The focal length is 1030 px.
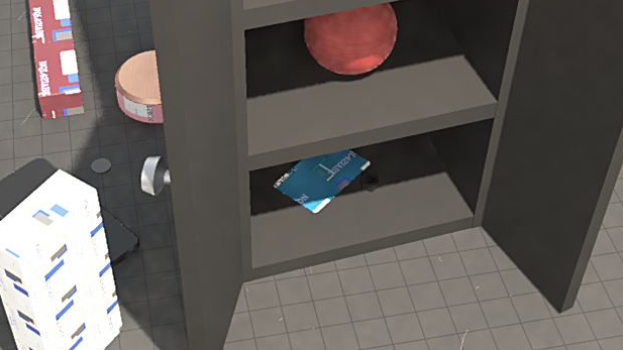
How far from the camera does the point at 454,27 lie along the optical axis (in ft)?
3.00

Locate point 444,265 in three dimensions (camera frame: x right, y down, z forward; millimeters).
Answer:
(122, 83, 951)

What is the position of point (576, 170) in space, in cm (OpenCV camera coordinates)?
(20.7, -0.3, 81.6)

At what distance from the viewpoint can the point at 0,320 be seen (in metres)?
0.90

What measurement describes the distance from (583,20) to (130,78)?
0.50m

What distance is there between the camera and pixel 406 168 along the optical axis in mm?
1009

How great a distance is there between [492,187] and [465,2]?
172 millimetres

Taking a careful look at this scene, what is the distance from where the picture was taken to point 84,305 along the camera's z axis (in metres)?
0.82

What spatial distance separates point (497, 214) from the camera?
3.110ft

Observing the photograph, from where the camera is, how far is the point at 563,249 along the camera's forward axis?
2.862 ft

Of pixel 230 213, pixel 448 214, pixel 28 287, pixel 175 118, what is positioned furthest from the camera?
pixel 448 214

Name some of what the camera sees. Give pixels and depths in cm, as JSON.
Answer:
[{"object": "box", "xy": [55, 50], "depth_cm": 109.6}, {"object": "card", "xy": [321, 178], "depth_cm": 99.7}, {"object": "nut", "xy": [370, 179], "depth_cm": 99.4}]

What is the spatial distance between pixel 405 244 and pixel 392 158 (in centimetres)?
9.6

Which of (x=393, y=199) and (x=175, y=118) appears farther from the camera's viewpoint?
(x=393, y=199)

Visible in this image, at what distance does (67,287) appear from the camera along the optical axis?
0.79m

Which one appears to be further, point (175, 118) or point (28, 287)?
point (28, 287)

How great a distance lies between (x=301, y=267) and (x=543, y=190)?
0.23m

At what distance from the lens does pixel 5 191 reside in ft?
3.25
